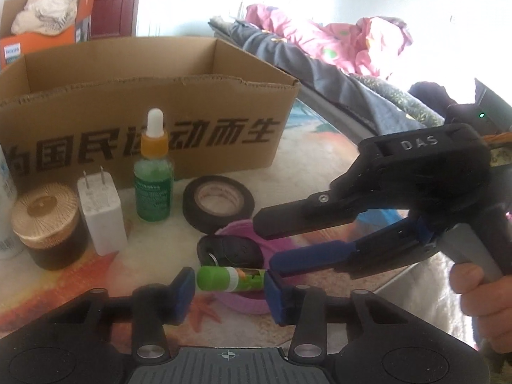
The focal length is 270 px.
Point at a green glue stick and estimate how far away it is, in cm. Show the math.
Location: (229, 279)
Edges: (230, 292), (231, 266)
Span in the image = √((231 - 230)² + (292 - 266)²) = 26 px
True span ≈ 1.5 cm
Depth = focal length × true span / span in the image = 270 × 1.5 / 26 = 15.6 cm
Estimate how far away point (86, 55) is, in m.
0.29
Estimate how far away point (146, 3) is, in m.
1.41
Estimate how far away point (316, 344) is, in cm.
6.4
